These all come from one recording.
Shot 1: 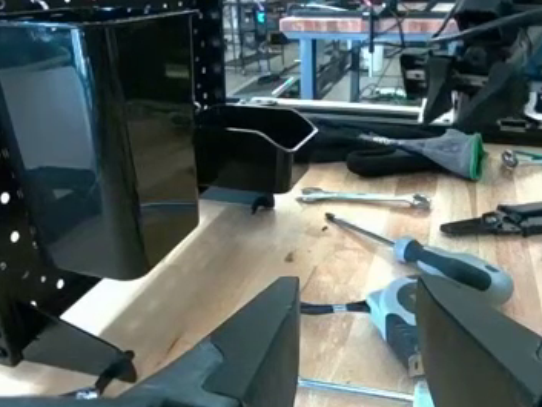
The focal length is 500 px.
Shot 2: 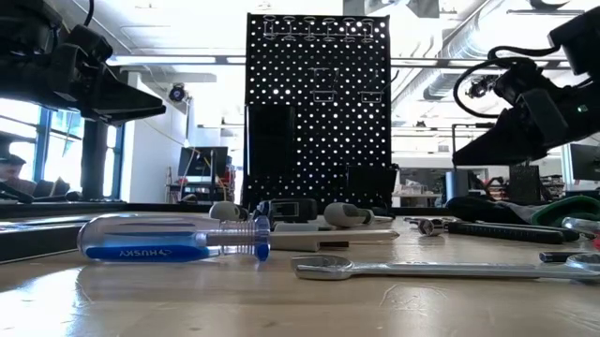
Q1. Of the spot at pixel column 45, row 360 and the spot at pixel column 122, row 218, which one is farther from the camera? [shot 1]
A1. the spot at pixel column 45, row 360

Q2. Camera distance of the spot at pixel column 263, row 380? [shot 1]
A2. 6.6 centimeters

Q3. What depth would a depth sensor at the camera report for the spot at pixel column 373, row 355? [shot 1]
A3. 31.6 centimeters

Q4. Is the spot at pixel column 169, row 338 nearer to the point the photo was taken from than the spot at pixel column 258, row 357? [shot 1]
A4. nope

